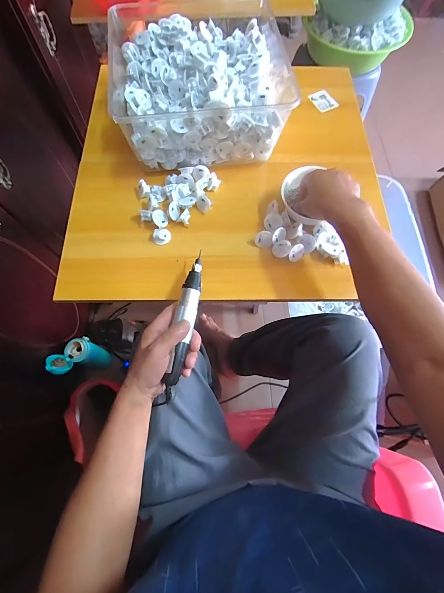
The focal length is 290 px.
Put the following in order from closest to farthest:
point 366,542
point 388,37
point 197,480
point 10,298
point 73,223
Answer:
point 366,542, point 197,480, point 73,223, point 10,298, point 388,37

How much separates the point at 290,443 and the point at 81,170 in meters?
0.63

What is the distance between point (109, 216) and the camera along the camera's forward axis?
0.53 metres

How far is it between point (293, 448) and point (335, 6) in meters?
1.10

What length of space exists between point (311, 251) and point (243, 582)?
44.4 cm

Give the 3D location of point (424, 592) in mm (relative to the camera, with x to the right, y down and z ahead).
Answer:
(139, 203, 208)

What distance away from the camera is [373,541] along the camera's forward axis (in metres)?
0.26

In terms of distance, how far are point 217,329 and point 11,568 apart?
0.62 m

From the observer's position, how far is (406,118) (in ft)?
5.12

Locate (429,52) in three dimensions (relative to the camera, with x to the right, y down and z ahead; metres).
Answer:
(0.930, -1.095, 1.298)

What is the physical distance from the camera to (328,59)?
33.95 inches

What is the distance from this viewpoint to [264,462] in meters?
0.51

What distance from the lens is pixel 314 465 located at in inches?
18.25

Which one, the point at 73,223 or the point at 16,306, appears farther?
the point at 16,306

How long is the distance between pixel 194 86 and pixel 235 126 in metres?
0.11

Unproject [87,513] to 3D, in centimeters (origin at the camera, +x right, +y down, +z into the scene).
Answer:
(-15.1, 24.1, 32.3)

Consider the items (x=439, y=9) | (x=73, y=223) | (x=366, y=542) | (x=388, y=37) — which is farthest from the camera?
(x=439, y=9)

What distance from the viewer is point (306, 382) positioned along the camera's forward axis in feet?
1.70

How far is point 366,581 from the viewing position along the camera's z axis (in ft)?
0.76

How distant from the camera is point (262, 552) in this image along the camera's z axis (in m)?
0.29

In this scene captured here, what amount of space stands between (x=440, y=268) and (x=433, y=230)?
15.3cm

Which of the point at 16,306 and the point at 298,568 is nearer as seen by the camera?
the point at 298,568
